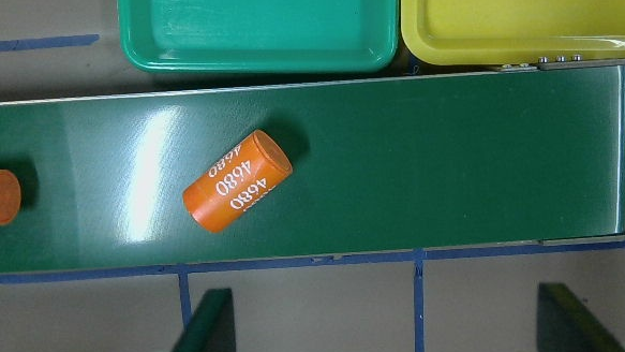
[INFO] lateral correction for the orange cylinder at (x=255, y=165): left
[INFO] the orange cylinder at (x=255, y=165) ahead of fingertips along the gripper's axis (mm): 238
